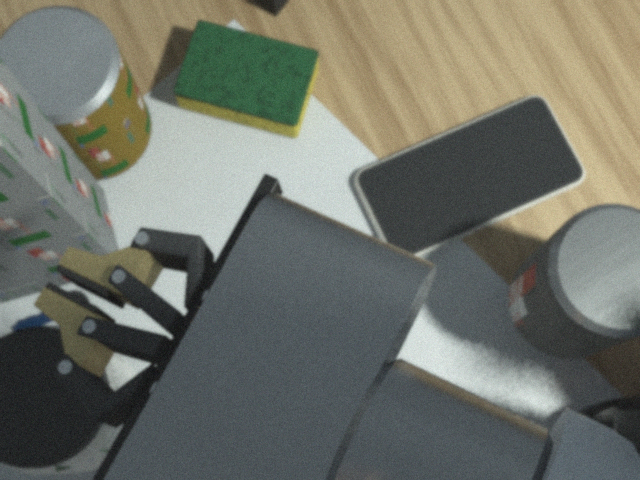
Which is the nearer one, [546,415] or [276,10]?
[546,415]

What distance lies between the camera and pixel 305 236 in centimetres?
29.3

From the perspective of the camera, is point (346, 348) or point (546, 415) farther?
point (546, 415)

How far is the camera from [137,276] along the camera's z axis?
30.2 centimetres

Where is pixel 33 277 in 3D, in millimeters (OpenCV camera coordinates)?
(-176, 23, 543)

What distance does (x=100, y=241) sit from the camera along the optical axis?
524 mm

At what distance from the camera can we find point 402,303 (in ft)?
0.927

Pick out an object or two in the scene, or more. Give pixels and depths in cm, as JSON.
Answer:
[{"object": "sponge", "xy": [247, 78], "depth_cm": 58.7}, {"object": "jar", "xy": [47, 408], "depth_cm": 46.4}]

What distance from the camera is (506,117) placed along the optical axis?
60.3cm

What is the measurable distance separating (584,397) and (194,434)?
0.359m

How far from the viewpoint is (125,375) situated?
1.697 feet

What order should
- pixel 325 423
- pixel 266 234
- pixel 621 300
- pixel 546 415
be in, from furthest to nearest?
pixel 546 415 > pixel 621 300 > pixel 266 234 > pixel 325 423

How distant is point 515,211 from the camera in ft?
1.928

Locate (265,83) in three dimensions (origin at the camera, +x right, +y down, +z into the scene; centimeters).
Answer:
(-3.6, -10.3, 58.6)

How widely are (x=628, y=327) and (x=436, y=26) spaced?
0.268 m

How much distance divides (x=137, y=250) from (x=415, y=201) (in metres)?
0.314

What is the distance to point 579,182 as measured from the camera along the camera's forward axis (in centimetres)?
59.3

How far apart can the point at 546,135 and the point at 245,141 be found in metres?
0.204
